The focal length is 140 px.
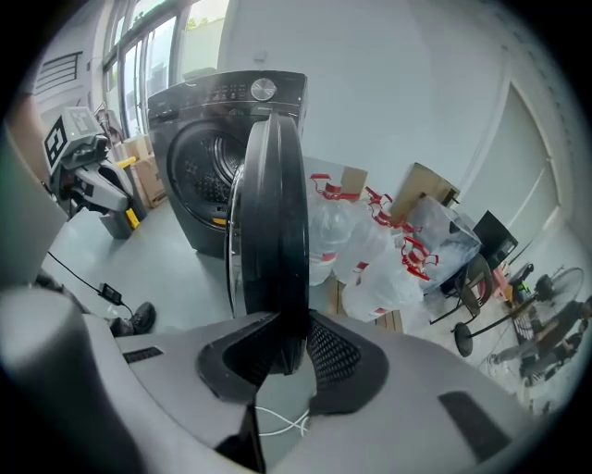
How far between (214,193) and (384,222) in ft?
2.699

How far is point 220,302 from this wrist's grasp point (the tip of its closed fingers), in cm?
72.9

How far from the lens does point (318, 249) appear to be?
590 mm

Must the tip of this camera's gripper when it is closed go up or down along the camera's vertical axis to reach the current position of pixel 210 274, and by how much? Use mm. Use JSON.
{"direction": "down", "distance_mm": 159}

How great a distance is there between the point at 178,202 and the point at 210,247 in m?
0.303

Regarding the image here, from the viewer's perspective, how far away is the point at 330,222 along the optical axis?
0.526 metres

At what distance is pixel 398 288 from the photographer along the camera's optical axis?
1.558 ft

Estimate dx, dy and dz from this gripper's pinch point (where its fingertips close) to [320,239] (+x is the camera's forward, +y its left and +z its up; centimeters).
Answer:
(45.1, -10.4, 4.8)

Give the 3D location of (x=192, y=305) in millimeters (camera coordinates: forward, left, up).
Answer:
(599, 551, -355)

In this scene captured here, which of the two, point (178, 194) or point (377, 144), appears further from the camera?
point (377, 144)

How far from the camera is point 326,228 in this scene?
0.532 m

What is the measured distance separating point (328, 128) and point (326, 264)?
99.2 cm

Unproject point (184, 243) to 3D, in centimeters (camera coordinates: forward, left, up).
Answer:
(80.1, 76.2, -3.9)

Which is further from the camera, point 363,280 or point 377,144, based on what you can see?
point 377,144

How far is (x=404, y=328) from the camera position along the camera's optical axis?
32.34 inches

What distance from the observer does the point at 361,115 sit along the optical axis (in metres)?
0.764

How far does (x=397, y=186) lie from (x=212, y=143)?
54.28 inches

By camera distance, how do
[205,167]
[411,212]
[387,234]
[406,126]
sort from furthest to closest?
[411,212] → [406,126] → [387,234] → [205,167]

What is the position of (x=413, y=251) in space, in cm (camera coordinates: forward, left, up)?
(45.9, -46.3, -5.2)

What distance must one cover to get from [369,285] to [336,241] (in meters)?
0.275

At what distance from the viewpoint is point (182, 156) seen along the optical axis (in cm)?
40.8

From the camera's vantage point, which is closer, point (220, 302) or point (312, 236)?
point (312, 236)

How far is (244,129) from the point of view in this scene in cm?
33.6

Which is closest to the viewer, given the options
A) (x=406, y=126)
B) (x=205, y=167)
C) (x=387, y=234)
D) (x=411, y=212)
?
(x=205, y=167)

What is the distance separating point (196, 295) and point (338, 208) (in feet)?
2.733

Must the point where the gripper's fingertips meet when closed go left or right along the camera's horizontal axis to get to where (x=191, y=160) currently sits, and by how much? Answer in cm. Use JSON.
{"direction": "left", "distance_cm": 41.3}

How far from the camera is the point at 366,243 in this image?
677 mm
